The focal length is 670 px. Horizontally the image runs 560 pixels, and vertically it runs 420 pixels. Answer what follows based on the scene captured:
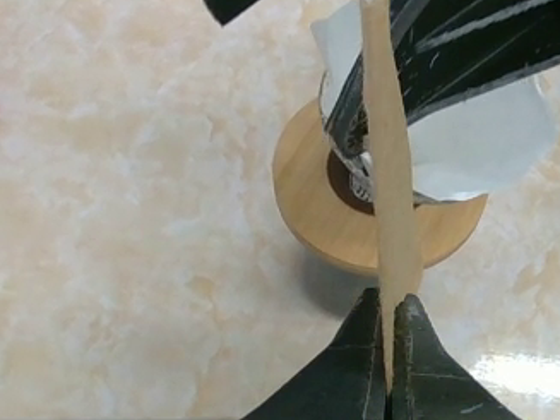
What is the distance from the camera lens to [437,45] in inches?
6.86

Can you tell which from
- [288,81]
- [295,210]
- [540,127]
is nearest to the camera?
[540,127]

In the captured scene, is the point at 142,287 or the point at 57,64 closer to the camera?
the point at 142,287

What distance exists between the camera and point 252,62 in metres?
0.592

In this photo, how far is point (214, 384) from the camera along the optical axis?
0.458 meters

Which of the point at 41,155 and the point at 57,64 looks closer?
the point at 41,155

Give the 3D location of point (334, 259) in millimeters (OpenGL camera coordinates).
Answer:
(29, -26, -347)

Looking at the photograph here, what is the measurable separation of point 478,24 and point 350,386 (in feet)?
0.382

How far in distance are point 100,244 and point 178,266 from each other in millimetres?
61

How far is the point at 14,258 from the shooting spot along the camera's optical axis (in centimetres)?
51.3

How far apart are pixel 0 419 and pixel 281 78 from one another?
331 mm

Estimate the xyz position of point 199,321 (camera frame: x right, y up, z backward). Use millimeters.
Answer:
(-55, -78, -481)

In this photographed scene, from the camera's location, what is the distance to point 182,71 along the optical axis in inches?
23.21

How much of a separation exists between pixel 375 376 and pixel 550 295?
423mm

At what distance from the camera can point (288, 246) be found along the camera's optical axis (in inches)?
19.87

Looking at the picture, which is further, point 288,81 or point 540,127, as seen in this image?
point 288,81

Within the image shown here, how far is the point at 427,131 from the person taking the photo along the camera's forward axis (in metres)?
0.274

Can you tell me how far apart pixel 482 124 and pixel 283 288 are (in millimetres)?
246

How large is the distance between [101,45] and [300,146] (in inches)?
11.90

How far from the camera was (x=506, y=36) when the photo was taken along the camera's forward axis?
0.605 ft

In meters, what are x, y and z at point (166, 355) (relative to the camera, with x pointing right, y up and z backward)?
(-0.075, -0.099, -0.470)

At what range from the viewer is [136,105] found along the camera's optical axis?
57.4 cm

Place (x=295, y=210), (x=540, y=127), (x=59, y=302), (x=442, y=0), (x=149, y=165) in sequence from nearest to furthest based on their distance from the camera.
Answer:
1. (x=442, y=0)
2. (x=540, y=127)
3. (x=295, y=210)
4. (x=59, y=302)
5. (x=149, y=165)
